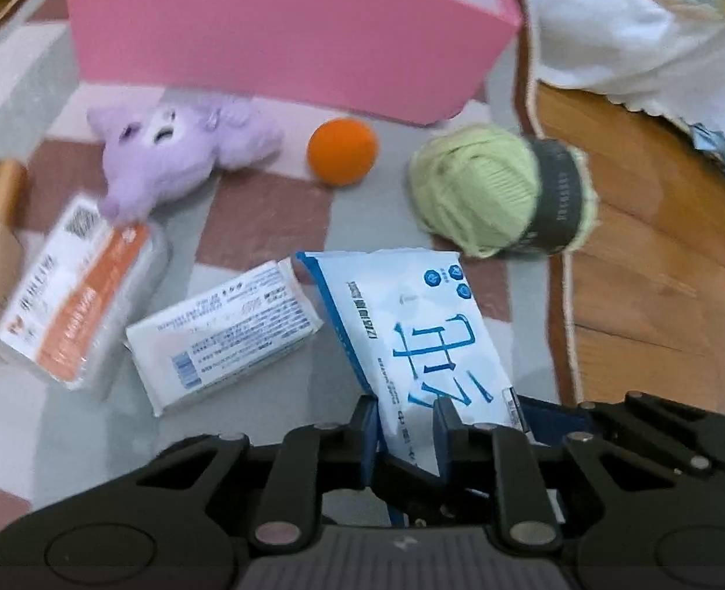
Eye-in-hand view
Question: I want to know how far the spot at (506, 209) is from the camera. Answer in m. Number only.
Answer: 0.214

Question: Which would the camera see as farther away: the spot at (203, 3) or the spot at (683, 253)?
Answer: spot at (683, 253)

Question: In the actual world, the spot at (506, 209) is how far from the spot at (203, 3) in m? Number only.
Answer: 0.205

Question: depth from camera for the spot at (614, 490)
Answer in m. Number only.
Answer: 0.062

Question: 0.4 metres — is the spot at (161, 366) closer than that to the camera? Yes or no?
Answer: Yes

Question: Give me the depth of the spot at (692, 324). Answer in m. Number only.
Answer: 0.322

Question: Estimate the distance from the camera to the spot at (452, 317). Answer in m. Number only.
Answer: 0.180

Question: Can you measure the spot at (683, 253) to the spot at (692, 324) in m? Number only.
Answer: 0.088

